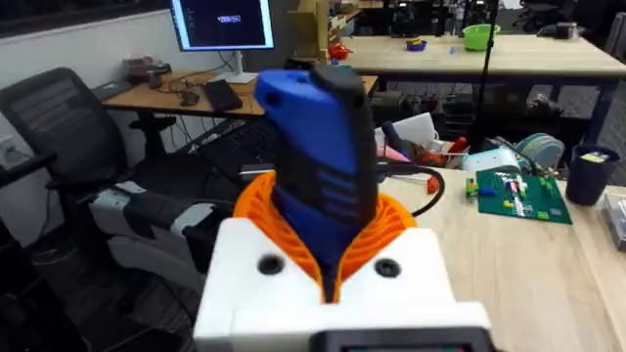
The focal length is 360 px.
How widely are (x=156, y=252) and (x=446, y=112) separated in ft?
8.904

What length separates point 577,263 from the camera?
583 mm

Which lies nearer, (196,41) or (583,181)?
(583,181)

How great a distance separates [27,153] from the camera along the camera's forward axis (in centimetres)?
189.9

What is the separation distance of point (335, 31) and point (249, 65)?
771mm

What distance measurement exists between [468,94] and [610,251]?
104.95 inches

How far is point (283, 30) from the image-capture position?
233.8cm

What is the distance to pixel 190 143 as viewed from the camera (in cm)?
307.3

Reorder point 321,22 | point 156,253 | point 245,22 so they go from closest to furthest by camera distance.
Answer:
point 156,253
point 245,22
point 321,22

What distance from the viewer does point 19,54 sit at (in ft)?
6.003

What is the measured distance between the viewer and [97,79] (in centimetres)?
220.2

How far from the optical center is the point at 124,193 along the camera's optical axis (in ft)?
1.599

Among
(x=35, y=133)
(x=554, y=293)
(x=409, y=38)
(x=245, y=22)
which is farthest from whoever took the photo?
(x=409, y=38)

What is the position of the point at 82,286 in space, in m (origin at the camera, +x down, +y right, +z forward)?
(0.597, -1.204, 1.833)

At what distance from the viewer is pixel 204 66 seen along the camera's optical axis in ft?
10.158

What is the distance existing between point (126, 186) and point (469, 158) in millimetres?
817

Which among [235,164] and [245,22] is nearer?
[235,164]

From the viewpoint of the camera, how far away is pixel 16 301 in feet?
3.562

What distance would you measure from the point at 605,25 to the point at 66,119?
240.68 inches

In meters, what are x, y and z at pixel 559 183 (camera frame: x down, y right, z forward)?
(0.027, 0.529, 0.778)

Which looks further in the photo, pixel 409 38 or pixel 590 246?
pixel 409 38

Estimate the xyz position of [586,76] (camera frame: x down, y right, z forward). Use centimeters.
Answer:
(-49.0, 139.8, 185.6)

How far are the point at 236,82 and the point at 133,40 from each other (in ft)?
3.255
